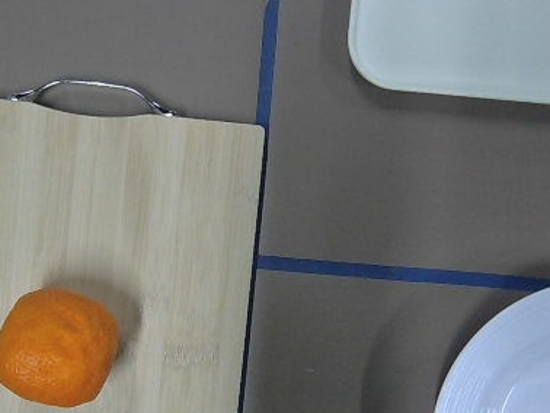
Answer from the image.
Side to side, the width of the orange is about 7.2 centimetres.
The range from the camera to the orange is 40.6 centimetres.
